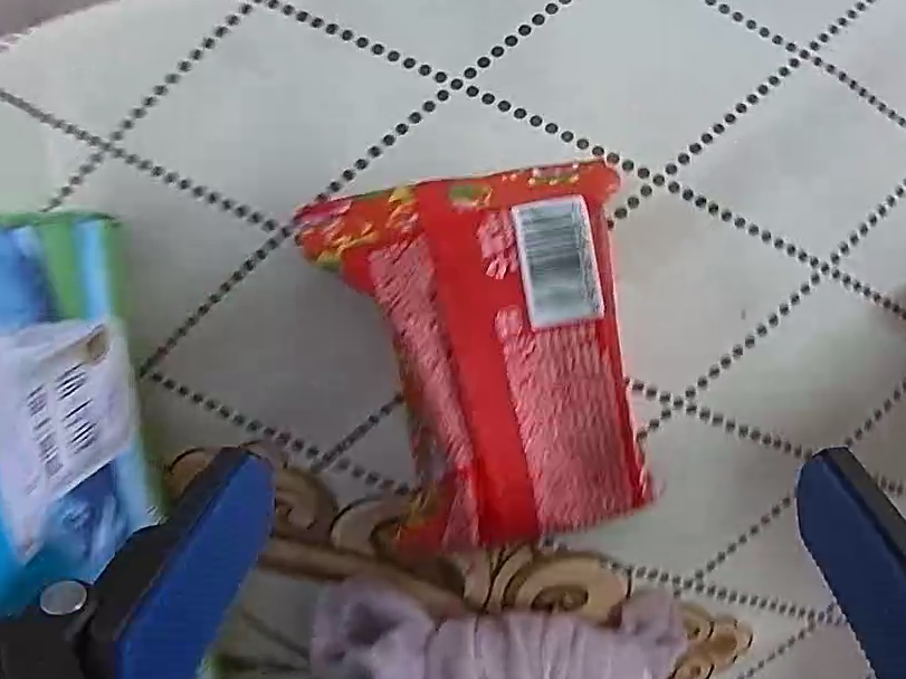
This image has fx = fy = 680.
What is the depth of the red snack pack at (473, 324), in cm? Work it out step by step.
Physical size ≈ 9.8 cm
Edge pixels: (455, 177), (502, 545)
Size in pixels = √((502 - 455)² + (545 - 177)²) = 371 px
Distance from the camera = focal length · physical size / size in pixels = 680 · 9.8 / 371 = 18.0 cm
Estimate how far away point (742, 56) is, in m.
0.193
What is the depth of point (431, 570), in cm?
19.9
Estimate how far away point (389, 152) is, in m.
0.184
